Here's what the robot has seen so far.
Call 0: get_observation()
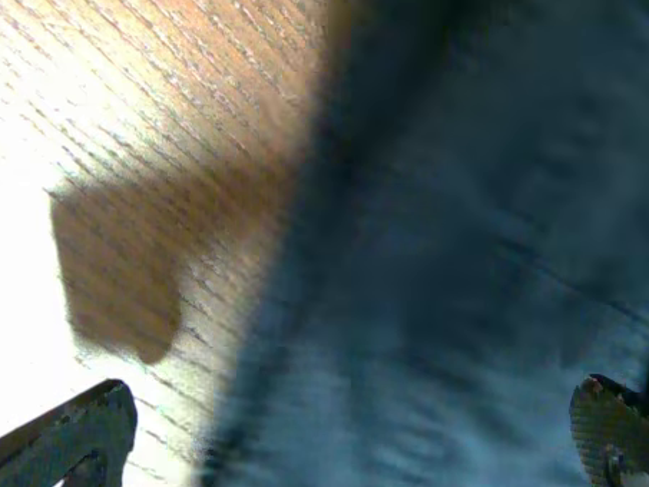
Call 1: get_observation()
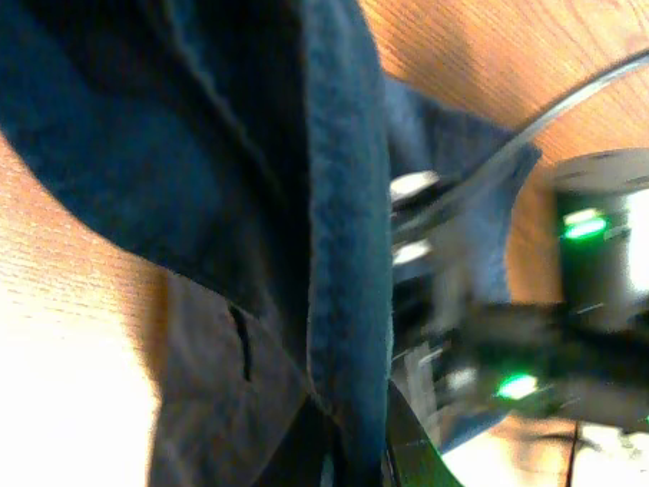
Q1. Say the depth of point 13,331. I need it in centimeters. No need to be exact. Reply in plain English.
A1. Estimated at 23 centimeters.

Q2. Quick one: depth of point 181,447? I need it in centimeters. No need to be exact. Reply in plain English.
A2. About 27 centimeters.

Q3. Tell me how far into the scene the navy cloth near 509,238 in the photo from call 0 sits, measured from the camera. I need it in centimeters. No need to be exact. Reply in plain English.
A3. Estimated at 12 centimeters.

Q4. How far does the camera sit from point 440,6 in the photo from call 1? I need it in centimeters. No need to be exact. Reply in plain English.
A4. Roughly 35 centimeters.

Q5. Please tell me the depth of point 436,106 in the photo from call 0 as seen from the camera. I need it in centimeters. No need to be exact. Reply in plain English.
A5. Maybe 11 centimeters.

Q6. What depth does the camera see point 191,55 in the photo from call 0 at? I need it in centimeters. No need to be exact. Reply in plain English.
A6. Point 191,55 in the photo from call 0 sits about 9 centimeters away.

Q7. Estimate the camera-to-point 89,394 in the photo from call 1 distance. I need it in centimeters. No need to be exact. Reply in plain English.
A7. It's 25 centimeters away.

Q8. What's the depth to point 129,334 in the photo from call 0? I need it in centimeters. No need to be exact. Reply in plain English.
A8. I'd estimate 11 centimeters.

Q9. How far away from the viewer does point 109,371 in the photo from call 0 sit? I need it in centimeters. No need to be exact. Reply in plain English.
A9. About 11 centimeters.

